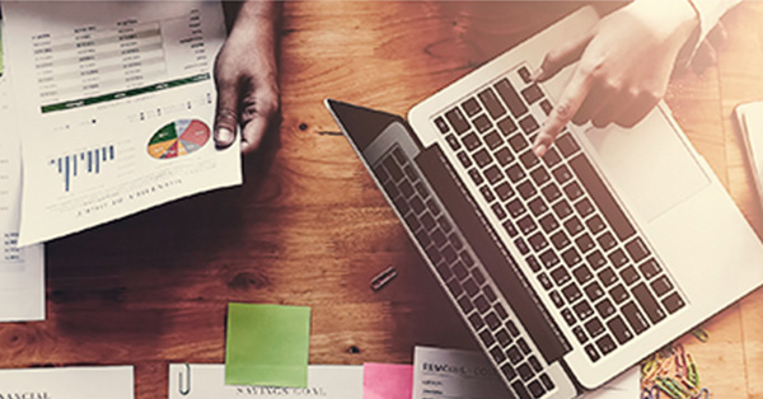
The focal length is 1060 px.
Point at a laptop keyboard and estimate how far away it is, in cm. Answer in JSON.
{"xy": [558, 216], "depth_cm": 93.4}
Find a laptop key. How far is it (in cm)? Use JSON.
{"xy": [602, 197], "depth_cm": 93.7}
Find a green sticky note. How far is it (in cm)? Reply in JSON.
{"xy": [267, 344], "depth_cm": 97.1}
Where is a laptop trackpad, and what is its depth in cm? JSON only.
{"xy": [647, 164], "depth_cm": 94.1}
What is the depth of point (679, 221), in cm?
93.2
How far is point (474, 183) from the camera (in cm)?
94.3
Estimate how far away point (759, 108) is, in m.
0.96
